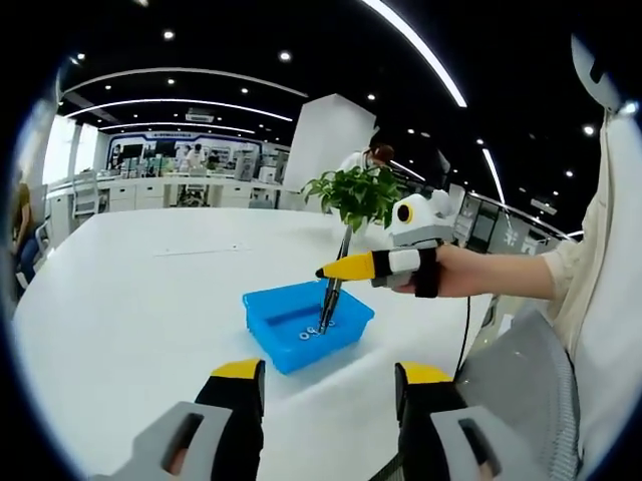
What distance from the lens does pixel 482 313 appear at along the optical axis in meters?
0.512

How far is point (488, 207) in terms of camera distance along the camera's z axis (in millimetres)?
4316

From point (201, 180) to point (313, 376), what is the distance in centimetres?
290.1

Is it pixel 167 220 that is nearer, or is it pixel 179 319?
pixel 179 319

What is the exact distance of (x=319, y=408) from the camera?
0.196 metres

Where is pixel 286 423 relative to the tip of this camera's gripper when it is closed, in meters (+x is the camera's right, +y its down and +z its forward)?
(-0.052, 0.113, 0.053)

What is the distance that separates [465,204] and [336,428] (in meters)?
6.063

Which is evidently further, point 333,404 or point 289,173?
point 289,173

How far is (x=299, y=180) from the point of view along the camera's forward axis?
10.160 ft

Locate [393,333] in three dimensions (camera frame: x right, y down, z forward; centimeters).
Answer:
(11.2, 13.6, 36.4)

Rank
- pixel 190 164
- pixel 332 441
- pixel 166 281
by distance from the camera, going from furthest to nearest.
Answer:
pixel 190 164, pixel 166 281, pixel 332 441

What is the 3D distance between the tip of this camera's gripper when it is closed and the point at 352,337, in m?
0.200

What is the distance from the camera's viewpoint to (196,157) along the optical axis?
12.161 feet

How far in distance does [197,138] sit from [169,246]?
223.47 inches

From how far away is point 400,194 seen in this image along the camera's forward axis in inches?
31.06

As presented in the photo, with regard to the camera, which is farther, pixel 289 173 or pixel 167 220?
pixel 289 173

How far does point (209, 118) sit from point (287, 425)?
6094 mm

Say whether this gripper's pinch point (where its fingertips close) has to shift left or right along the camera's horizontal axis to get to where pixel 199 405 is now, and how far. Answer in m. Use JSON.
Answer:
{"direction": "left", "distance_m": 0.053}

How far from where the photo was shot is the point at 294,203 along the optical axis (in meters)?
3.214

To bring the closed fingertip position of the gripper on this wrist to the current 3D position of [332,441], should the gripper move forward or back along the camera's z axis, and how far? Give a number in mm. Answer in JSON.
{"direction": "forward", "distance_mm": 42}

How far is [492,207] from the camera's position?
13.858ft

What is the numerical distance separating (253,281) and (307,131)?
326.8 centimetres

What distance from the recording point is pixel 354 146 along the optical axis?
294.6 centimetres

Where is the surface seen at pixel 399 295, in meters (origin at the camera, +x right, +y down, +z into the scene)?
(0.170, 0.090, 0.516)

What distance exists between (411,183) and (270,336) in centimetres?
524.1

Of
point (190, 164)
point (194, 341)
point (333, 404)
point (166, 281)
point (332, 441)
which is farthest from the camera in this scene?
point (190, 164)

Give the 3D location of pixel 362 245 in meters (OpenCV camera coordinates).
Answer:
(0.125, -0.062, 0.886)
